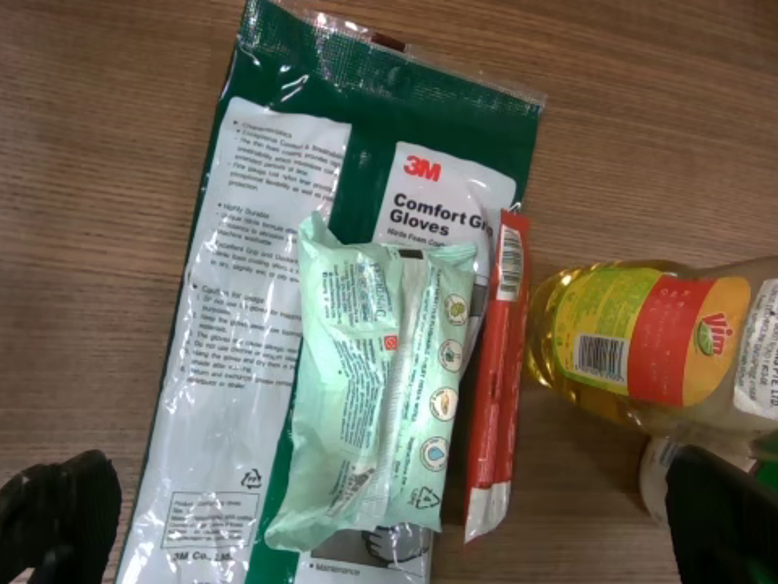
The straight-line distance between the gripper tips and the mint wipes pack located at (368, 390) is 10cm.
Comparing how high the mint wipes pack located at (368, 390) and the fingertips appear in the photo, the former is higher.
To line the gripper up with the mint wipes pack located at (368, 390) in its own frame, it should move 1cm to the left and 5cm down.
